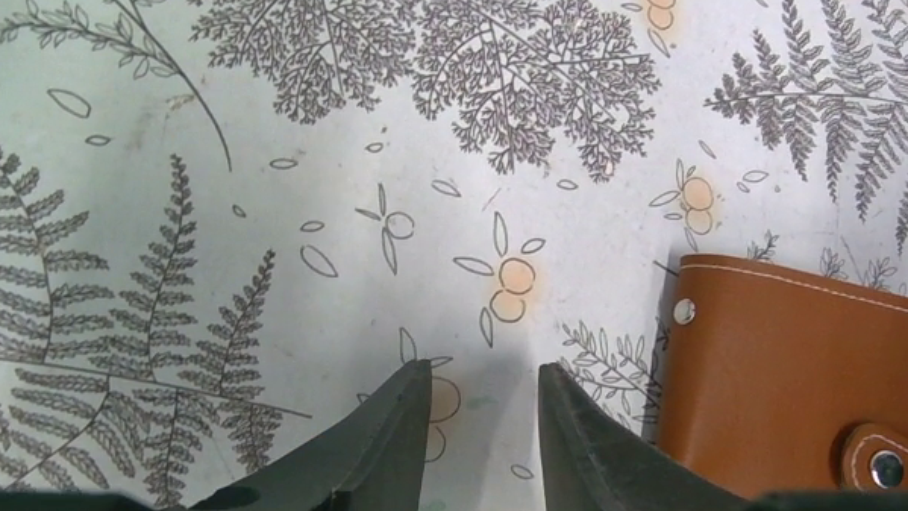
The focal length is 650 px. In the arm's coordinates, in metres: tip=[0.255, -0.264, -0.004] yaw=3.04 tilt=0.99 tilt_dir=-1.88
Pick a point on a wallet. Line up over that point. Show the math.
Wallet: pixel (804, 369)
Going straight down, the gripper lands at: (473, 377)
Gap right in the picture ≈ 0.083 m
Gap up in the picture ≈ 0.001 m
Picture right, in the arm's axes = (cos(yaw), sin(yaw)) = (cos(3.04), sin(3.04)) = (-0.995, 0.101)
Picture up, in the arm's axes = (-sin(yaw), cos(yaw)) = (-0.101, -0.995)
Move = gap right * picture right + gap up * picture up = 0.083 * (-0.995, 0.101) + 0.001 * (-0.101, -0.995) = (-0.083, 0.007) m
Goal = tip + move = (0.255, -0.264) + (-0.083, 0.007) = (0.172, -0.257) m
Length of the move = sqrt((-0.083)^2 + 0.007^2) = 0.083 m
Lined up to begin with (within 0.02 m)? 0.083 >= 0.02, so no
